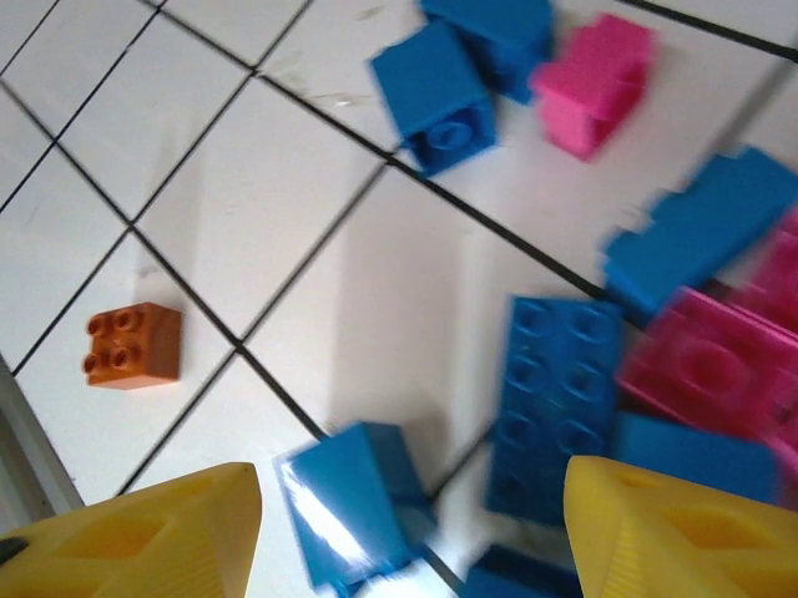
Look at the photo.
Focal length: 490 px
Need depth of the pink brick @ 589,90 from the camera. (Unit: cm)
Approximately 14.7cm.

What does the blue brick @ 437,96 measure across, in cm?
About 3.1cm across.

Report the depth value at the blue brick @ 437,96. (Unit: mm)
Approximately 165mm.

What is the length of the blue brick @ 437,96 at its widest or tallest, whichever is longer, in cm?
Estimated 4.7cm.

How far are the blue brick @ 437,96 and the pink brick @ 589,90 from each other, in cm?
It comes to 4.8cm.

